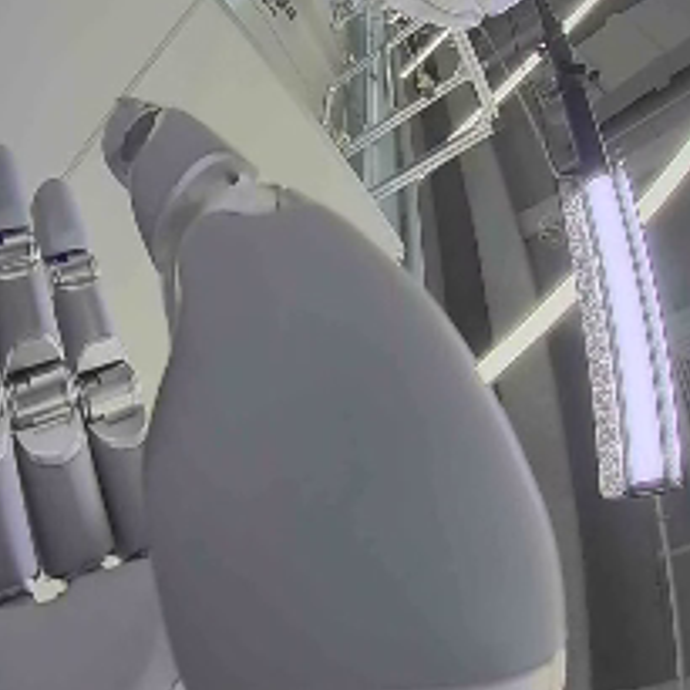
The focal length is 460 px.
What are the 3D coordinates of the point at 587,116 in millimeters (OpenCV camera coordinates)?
(407, -274, 671)

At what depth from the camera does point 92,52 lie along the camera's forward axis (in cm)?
104.6

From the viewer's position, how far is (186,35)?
1203mm

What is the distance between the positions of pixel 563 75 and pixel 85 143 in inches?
45.46

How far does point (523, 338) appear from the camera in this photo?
1.740 meters

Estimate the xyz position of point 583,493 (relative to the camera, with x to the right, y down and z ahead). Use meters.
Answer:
(0.904, 0.440, 1.623)

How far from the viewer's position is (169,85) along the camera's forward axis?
1196mm

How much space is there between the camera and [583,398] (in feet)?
5.742

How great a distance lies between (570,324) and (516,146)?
3.011 ft

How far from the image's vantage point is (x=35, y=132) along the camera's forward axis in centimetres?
95.7

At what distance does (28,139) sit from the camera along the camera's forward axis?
0.944 meters

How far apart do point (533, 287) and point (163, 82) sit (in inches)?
66.71

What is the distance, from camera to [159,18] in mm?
1186

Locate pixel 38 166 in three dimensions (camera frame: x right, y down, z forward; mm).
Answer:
(-787, -375, 963)

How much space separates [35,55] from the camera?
924 mm
